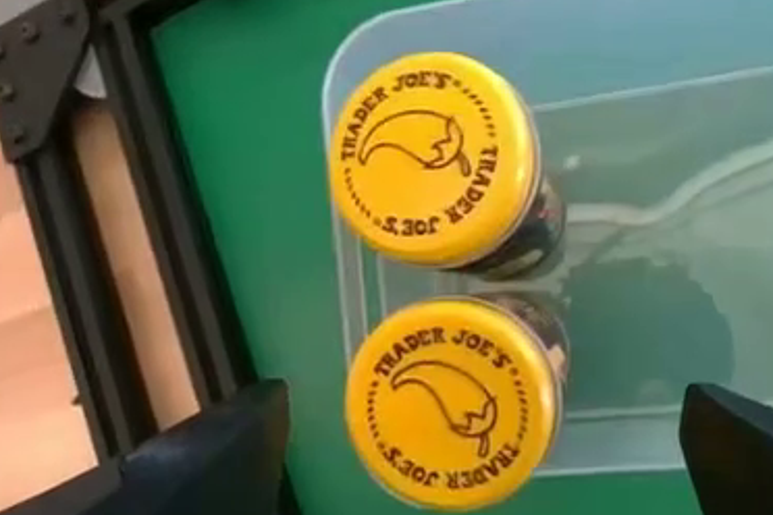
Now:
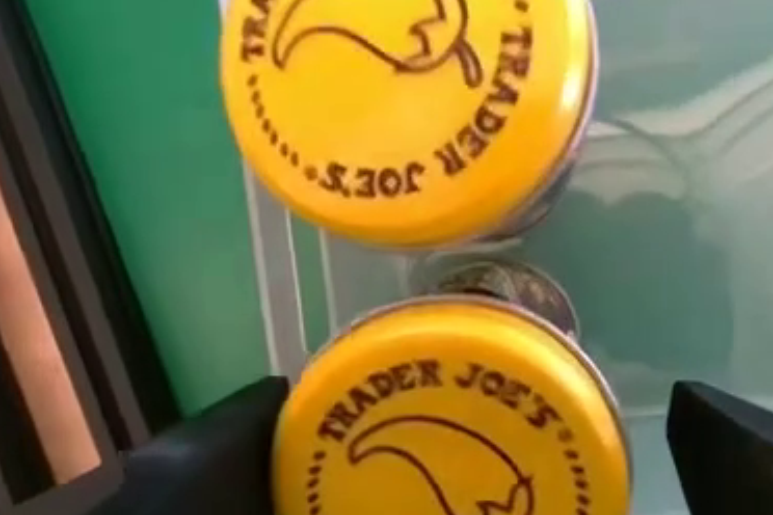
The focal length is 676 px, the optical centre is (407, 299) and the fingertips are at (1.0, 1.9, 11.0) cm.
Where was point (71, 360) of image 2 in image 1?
[190, 357]
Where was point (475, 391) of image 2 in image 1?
[463, 346]
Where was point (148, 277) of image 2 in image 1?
[247, 301]
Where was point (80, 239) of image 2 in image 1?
[202, 272]
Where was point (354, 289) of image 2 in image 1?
[401, 293]
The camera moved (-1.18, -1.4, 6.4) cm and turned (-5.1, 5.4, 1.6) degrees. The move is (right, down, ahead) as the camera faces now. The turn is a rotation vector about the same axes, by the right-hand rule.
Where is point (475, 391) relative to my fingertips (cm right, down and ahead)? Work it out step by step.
Match in image 1: (463, 346)
Lens distortion: small
Corrected for the turn = (463, 346) rotated by (5.1, -5.4, -1.6) degrees = (400, 285)
Shift in y = 285 - 391 = -106 px
Pixels from centre = 285 - 299 = -14 px
Depth = (focal length × move down - pixels from centre × move ahead) / shift = (676 × (-1.4) - (-14) × 6.4) / (-106) = (-946.4 - (-89.6)) / (-106) = -856.8 / (-106) = 8.1 cm
Right of the camera = (x - centre x) × depth / focal length = (475 - 407) × 8.1 / 676 = 0.8 cm
Down from the camera = (y - centre y) × depth / focal length = (391 - 299) × 8.1 / 676 = 1.1 cm
From the fingertips = (right, down, depth) - fingertips = (0.8, 1.1, 8.1) - (1.0, 1.9, 11.0) = (-0.2, -0.8, -2.9) cm
Is that point where the fingertips would close? maybe
